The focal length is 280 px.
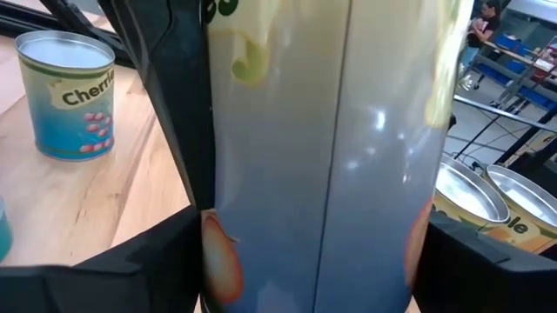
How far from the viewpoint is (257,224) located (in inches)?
2.51

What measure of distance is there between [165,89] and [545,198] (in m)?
0.29

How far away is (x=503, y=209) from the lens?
18.6cm

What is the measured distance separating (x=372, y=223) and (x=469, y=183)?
186 mm

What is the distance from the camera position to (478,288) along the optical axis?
62 mm

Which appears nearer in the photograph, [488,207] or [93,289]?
[93,289]

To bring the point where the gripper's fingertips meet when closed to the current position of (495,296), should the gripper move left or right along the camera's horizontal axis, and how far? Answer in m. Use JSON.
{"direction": "right", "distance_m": 0.035}

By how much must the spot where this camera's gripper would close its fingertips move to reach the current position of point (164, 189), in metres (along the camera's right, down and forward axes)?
(-0.125, 0.013, 0.176)

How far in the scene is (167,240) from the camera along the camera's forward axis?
0.228 ft

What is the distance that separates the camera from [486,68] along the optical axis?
477.9 cm

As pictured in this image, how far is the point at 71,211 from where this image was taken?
9.22 inches

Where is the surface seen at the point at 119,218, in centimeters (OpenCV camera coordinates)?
(-13.7, 5.2, 24.4)

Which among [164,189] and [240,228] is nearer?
[240,228]

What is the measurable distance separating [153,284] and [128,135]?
1.008ft

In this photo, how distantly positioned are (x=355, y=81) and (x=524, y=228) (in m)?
0.23

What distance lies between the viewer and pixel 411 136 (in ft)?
0.20

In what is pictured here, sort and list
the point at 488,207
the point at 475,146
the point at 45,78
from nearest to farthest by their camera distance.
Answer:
1. the point at 488,207
2. the point at 45,78
3. the point at 475,146

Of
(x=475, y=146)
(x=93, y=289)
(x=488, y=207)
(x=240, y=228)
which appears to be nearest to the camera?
(x=93, y=289)

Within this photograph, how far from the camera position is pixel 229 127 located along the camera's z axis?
61mm

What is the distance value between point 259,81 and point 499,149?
3.95 meters

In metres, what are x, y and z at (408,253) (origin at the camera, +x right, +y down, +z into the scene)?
(0.033, 0.024, 0.071)

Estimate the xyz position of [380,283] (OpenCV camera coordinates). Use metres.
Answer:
(0.025, 0.030, 0.068)

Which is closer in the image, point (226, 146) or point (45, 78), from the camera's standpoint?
point (226, 146)

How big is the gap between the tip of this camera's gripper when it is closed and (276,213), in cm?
4.9

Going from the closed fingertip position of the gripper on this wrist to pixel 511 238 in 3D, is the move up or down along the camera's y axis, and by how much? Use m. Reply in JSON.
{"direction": "down", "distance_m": 0.040}

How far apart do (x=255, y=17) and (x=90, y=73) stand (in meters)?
0.24

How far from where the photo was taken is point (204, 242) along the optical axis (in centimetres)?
7.5
